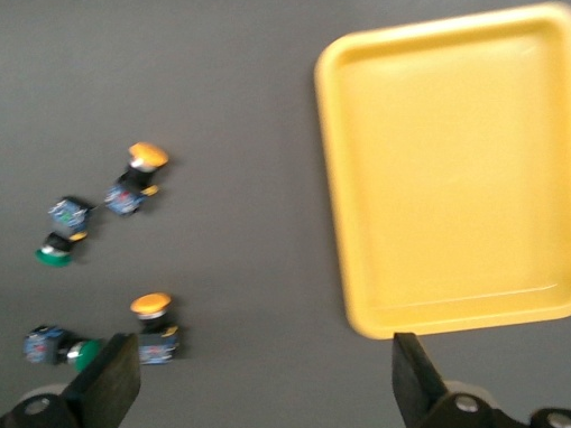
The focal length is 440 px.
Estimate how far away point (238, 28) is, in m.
0.476
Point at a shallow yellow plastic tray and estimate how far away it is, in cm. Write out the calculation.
Location: (456, 118)
Endpoints: (446, 20), (484, 326)
Span in the image = √((484 - 446)² + (326 - 20)²) = 308 px
True span ≈ 33.7 cm
Depth = focal length · true span / span in the image = 440 · 33.7 / 308 = 48.1 cm
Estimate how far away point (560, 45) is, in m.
0.440
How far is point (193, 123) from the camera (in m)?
0.496
